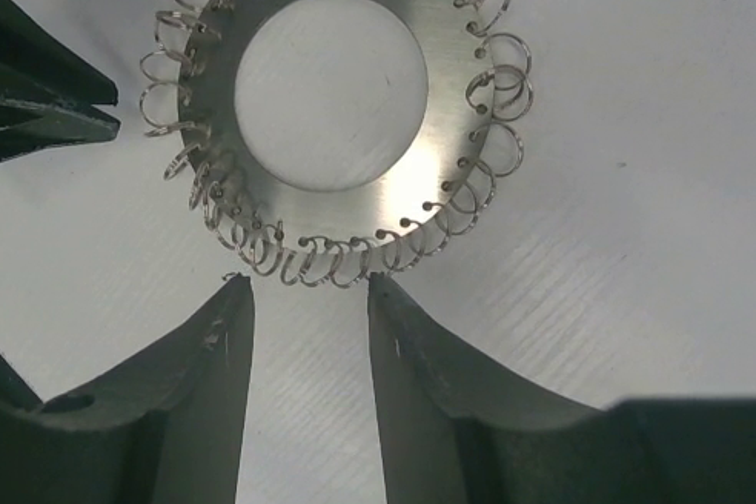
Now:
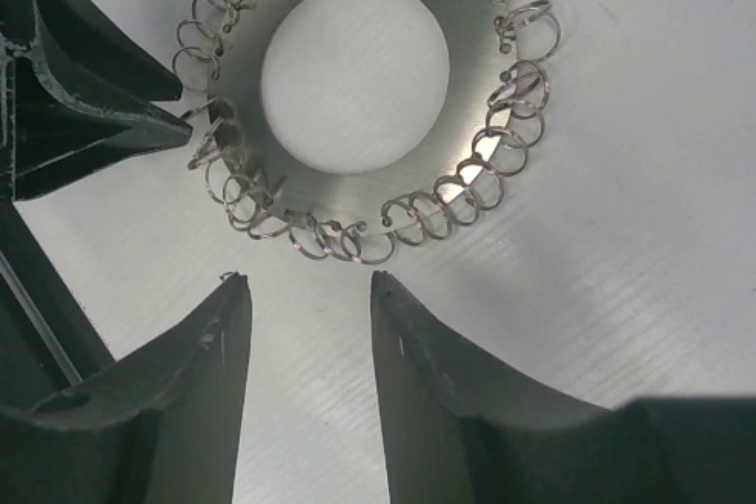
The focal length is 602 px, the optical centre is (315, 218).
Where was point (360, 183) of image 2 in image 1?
[347, 199]
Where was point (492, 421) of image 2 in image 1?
on the gripper
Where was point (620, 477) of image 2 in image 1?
on the gripper
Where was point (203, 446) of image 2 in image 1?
on the gripper
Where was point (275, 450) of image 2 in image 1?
hidden
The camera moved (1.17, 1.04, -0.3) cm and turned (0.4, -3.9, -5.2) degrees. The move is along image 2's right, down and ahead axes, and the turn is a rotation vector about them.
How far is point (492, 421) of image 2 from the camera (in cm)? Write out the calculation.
Match in image 1: it moves with the camera, so can't triangulate
Estimated depth ~ 6.3 cm
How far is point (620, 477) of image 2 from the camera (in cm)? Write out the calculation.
Match in image 1: it moves with the camera, so can't triangulate
Estimated depth ~ 3.6 cm
